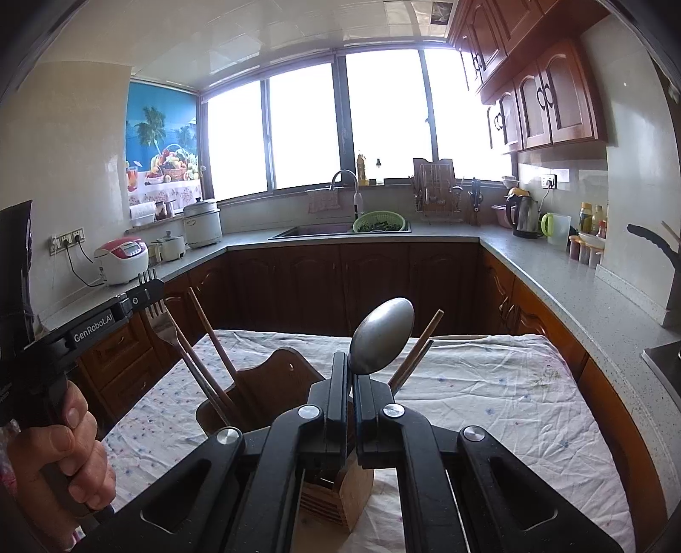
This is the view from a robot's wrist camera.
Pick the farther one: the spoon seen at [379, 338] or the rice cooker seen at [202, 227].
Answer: rice cooker
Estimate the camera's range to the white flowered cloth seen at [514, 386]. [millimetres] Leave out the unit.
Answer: 344
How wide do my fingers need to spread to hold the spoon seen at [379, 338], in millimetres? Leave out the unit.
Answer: 21
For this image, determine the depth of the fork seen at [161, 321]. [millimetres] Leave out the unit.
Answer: 186
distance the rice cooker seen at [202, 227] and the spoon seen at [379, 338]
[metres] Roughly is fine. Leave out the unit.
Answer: 1.76
